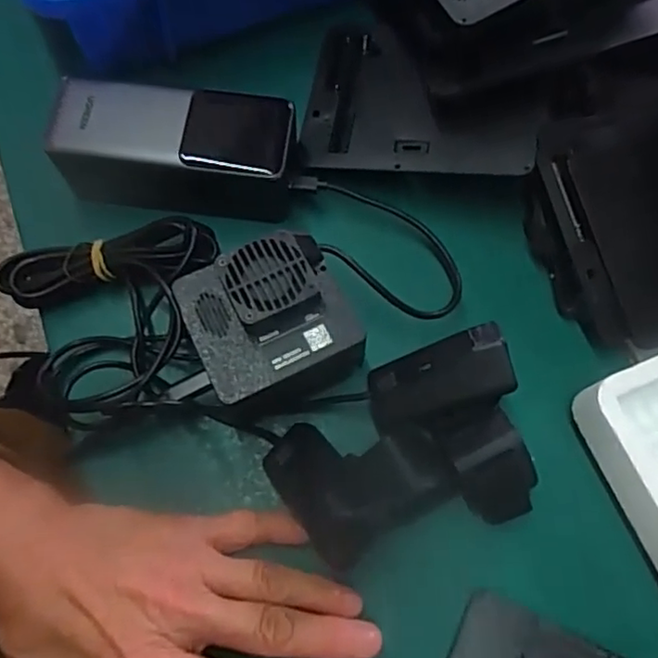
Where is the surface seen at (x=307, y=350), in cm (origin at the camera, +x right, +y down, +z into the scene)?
(-1.0, 1.0, 28.8)

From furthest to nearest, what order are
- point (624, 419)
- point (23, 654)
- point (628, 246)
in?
point (628, 246)
point (624, 419)
point (23, 654)

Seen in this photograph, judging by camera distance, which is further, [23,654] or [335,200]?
[335,200]

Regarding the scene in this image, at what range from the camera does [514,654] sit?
0.295 metres

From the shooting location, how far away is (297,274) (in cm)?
28.8

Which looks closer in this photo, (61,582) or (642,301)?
(61,582)

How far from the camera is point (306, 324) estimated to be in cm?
29.1

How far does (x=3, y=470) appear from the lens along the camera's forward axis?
30.8 cm

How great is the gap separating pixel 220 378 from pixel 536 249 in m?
0.198

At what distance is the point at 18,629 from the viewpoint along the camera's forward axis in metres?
0.256

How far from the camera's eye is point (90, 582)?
261mm

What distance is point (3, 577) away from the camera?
260 millimetres

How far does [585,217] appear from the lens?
0.343 metres

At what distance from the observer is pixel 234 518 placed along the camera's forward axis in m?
0.296

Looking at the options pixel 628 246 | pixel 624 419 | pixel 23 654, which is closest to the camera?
pixel 23 654

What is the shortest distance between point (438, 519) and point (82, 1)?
0.315 metres

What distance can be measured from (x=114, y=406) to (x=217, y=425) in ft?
0.176

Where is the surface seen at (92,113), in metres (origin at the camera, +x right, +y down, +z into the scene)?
(-0.125, -0.114, 0.320)

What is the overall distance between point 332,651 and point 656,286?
0.273 meters

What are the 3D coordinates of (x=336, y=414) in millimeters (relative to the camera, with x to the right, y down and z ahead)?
(4, 46, 331)

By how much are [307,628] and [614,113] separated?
0.312 metres

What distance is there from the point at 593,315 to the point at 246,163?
20.5cm

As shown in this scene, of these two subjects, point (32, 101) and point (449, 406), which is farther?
point (32, 101)
